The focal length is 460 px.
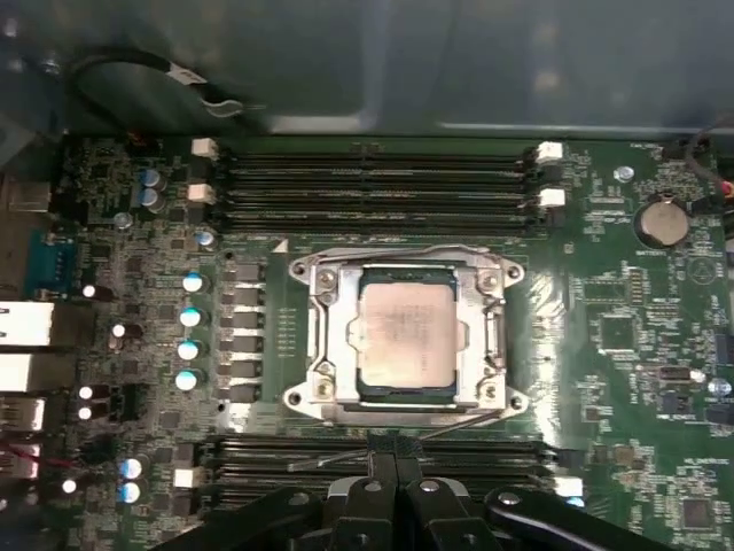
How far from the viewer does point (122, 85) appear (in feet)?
0.573

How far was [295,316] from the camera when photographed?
7.91 inches

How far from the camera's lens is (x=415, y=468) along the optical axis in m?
0.130

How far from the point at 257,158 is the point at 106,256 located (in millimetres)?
82

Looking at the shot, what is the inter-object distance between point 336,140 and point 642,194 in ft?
0.470

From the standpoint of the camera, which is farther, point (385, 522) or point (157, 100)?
point (157, 100)

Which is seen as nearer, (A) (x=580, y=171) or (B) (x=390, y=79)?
(B) (x=390, y=79)

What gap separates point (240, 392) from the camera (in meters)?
0.192

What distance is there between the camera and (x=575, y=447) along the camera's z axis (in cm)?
19.3

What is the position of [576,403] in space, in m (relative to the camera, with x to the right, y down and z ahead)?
(0.091, 0.052, 0.195)

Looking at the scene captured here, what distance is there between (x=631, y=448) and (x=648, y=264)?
0.265 feet

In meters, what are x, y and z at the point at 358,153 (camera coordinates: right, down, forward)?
(-0.003, -0.059, 0.208)

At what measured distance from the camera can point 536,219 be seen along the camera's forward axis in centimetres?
19.2

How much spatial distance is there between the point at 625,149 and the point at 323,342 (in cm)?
16.5

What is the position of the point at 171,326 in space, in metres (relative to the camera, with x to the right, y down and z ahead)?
(-0.086, 0.020, 0.201)

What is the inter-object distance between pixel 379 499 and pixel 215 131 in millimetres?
177

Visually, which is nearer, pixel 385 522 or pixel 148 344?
pixel 385 522

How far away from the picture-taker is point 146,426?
195 mm

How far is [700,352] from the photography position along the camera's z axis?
19.7 centimetres

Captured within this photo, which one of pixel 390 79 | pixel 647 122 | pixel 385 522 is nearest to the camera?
pixel 385 522

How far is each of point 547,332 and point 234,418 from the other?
141 millimetres

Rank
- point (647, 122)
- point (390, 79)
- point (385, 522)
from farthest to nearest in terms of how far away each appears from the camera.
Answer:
1. point (647, 122)
2. point (390, 79)
3. point (385, 522)

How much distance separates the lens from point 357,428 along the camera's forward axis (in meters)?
0.193
